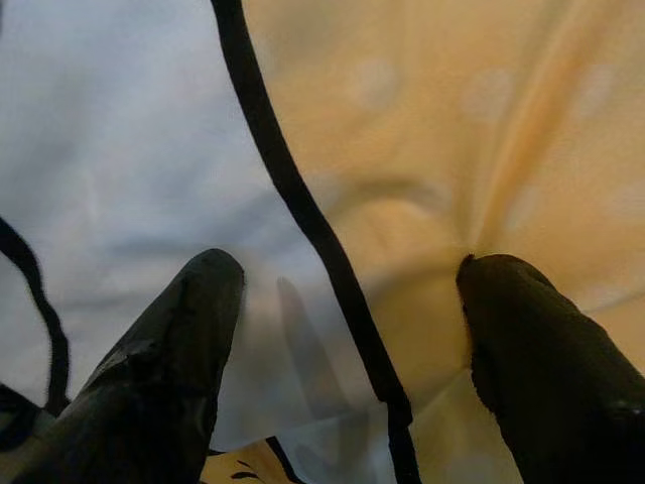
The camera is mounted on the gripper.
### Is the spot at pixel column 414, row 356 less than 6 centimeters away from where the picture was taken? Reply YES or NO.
NO.

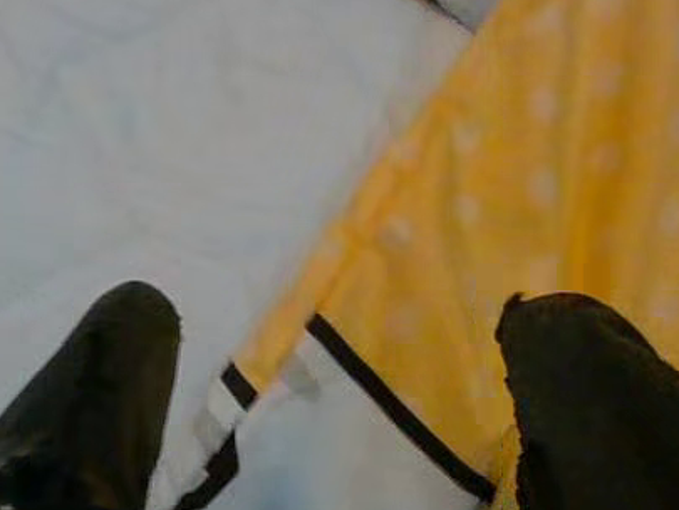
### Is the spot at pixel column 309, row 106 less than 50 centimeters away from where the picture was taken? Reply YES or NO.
YES.

